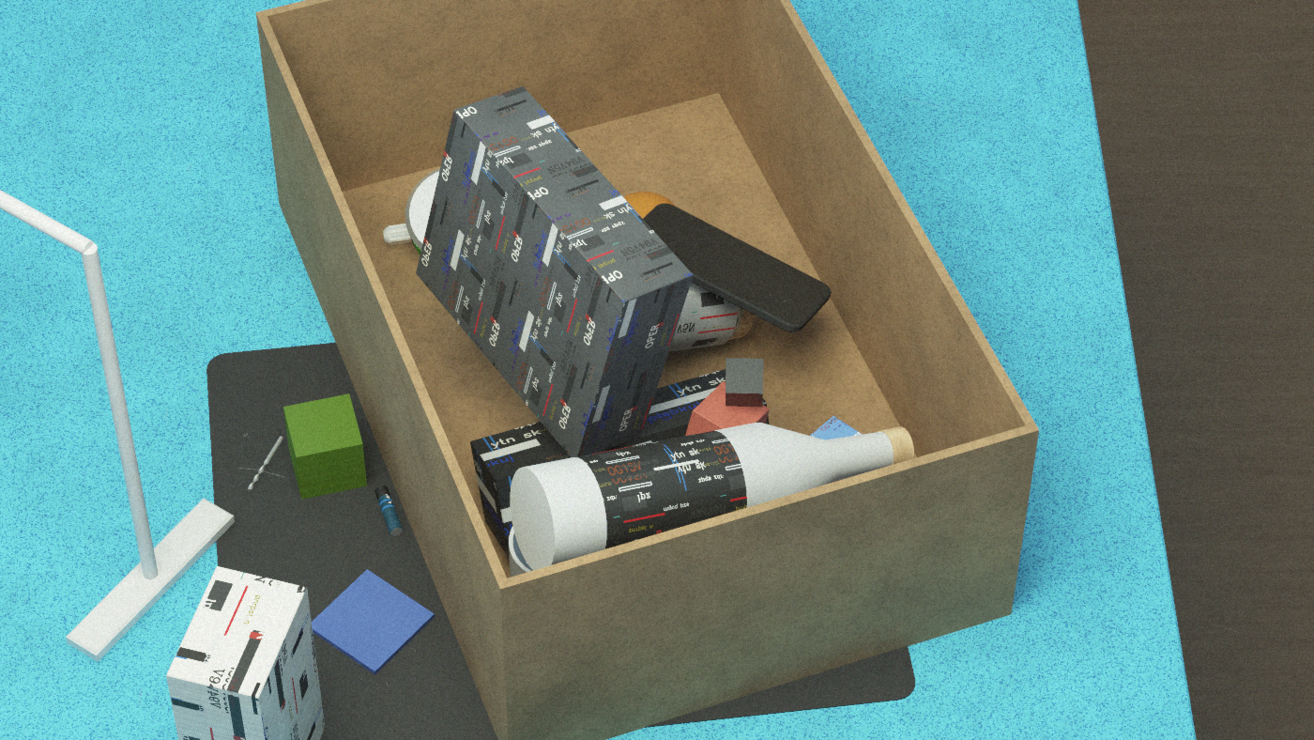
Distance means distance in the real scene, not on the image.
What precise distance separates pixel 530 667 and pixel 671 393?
309 mm

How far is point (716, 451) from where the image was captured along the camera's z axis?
2.288 m

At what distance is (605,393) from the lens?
7.697 ft

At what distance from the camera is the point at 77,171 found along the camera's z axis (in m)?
2.731

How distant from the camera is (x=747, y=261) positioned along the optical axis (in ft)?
8.369

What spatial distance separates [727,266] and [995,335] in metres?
0.239

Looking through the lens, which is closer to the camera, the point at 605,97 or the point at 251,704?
the point at 251,704

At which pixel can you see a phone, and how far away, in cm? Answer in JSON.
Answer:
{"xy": [740, 269], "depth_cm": 253.8}

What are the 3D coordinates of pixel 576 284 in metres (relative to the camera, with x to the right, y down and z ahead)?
(-0.057, -0.061, 2.310)

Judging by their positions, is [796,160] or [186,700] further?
[796,160]

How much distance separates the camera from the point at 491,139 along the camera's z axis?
2351mm

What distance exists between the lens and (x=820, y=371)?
258.8cm

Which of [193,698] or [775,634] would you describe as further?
[775,634]

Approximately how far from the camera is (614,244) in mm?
2304

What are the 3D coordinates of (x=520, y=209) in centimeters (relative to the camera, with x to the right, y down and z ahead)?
(-9.9, -11.6, 233.7)

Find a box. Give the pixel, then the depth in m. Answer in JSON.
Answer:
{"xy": [551, 272], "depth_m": 2.332}

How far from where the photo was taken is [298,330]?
2618mm

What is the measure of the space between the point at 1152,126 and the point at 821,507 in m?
1.793

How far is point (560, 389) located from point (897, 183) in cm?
47.9
